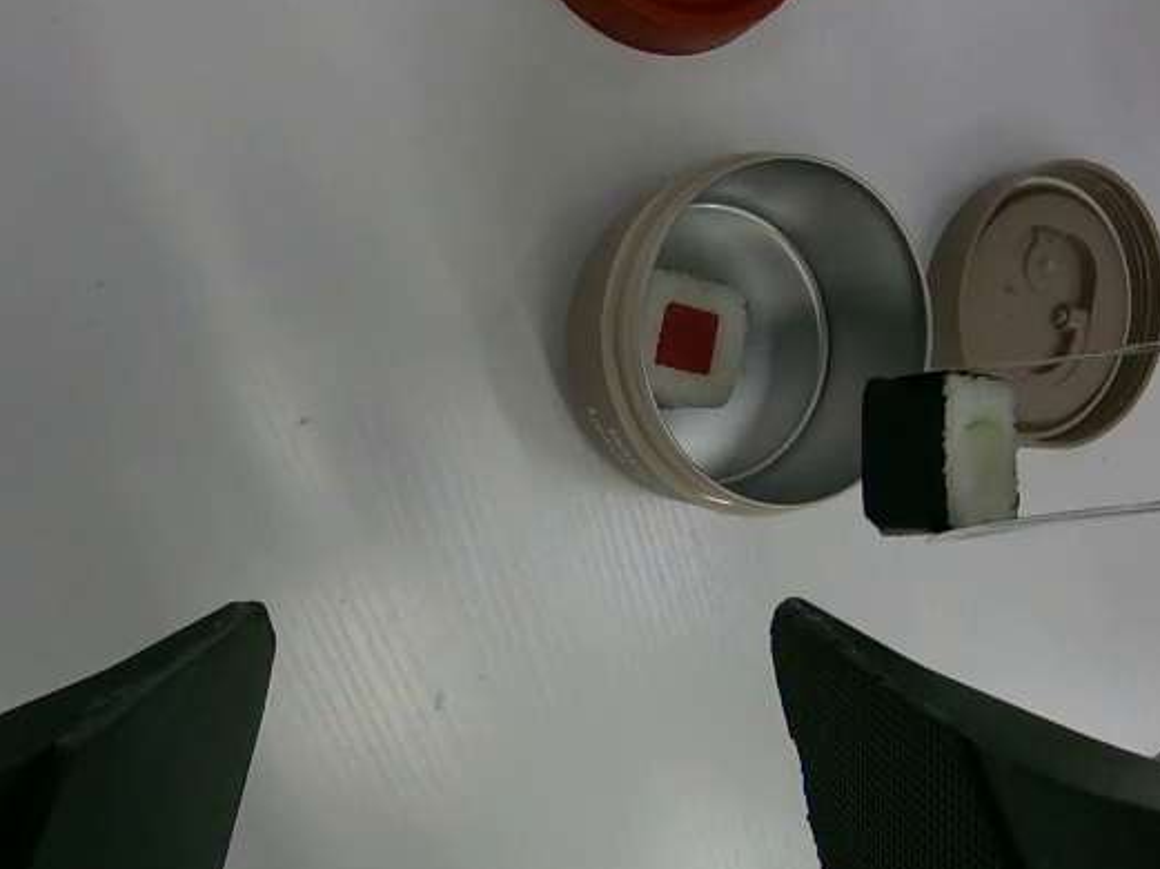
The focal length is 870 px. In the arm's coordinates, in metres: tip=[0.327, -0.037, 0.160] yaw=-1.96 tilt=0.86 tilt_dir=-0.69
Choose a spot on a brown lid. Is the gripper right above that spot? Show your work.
Brown lid: pixel (1047, 266)
Going straight down, the gripper lands at: (378, 544)
Gap right in the image ≈ 0.281 m
Gap up in the image ≈ 0.108 m
Image right, in the arm's axes = (cos(yaw), sin(yaw)) = (cos(-1.96), sin(-1.96)) = (-0.379, -0.925)
Image up, in the arm's axes = (-sin(yaw), cos(yaw)) = (0.925, -0.379)
Move = gap right * image right + gap up * image up = 0.281 * (-0.379, -0.925) + 0.108 * (0.925, -0.379) = (-0.007, -0.301) m
New position = tip + move = (0.327, -0.037) + (-0.007, -0.301) = (0.320, -0.338) m
Distance to move = sqrt((-0.007)^2 + (-0.301)^2) = 0.301 m
Lined up (within 0.02 m)? 0.301 >= 0.02, so no
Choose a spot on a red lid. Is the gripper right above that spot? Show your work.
Red lid: pixel (662, 14)
Going straight down, the gripper lands at: (378, 544)
Gap right in the image ≈ 0.091 m
Gap up in the image ≈ 0.173 m
Image right, in the arm's axes = (cos(yaw), sin(yaw)) = (cos(-1.96), sin(-1.96)) = (-0.379, -0.925)
Image up, in the arm's axes = (-sin(yaw), cos(yaw)) = (0.925, -0.379)
Move = gap right * image right + gap up * image up = 0.091 * (-0.379, -0.925) + 0.173 * (0.925, -0.379) = (0.126, -0.150) m
New position = tip + move = (0.327, -0.037) + (0.126, -0.150) = (0.453, -0.187) m
Distance to move = sqrt(0.126^2 + (-0.150)^2) = 0.196 m
Lined up (within 0.02 m)? 0.196 >= 0.02, so no
